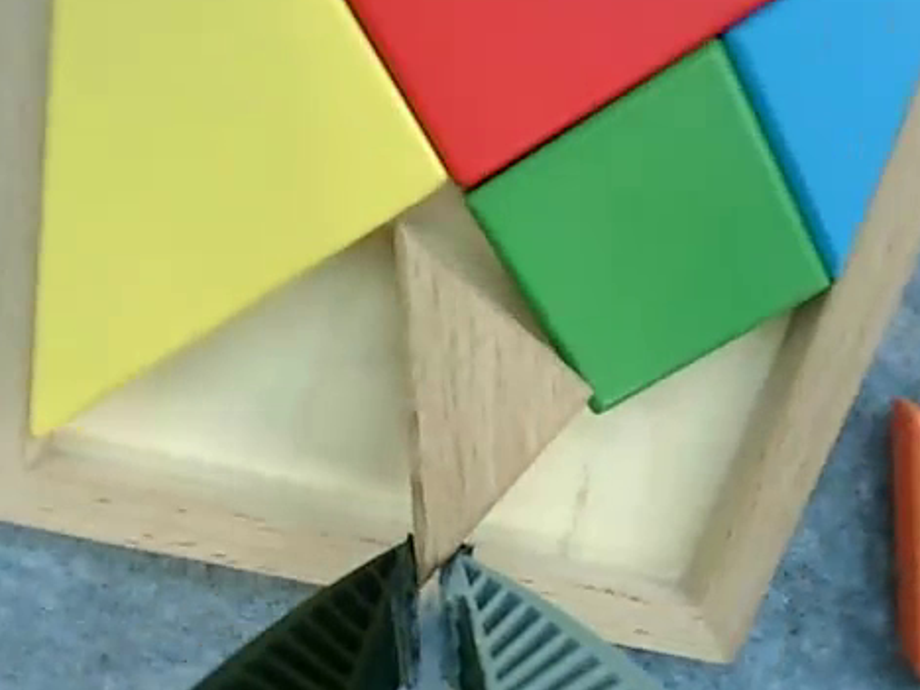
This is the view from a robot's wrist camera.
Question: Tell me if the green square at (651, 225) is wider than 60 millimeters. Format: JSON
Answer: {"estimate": false}

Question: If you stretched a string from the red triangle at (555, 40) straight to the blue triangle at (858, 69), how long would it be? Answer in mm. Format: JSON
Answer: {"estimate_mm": 37}

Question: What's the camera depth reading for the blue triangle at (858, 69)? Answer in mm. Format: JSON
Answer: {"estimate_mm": 108}

